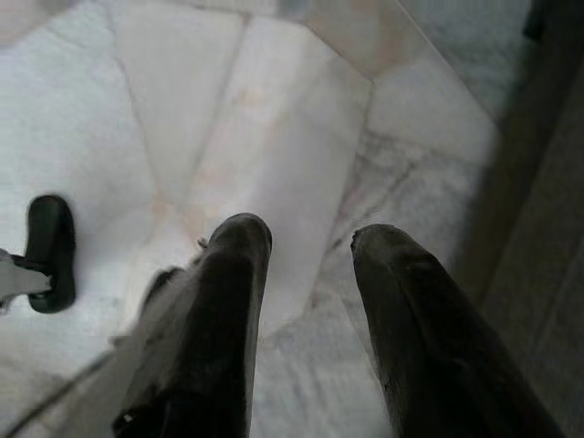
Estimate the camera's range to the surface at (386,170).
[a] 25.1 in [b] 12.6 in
[a]
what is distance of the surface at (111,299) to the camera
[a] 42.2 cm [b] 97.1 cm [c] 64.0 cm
[c]
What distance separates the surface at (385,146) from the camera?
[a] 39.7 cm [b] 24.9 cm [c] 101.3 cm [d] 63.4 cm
[d]
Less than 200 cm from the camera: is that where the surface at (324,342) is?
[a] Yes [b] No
[a]
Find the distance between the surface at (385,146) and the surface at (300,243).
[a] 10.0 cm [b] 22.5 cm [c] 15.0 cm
[b]
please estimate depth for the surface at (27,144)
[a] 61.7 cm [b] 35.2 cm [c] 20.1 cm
[a]
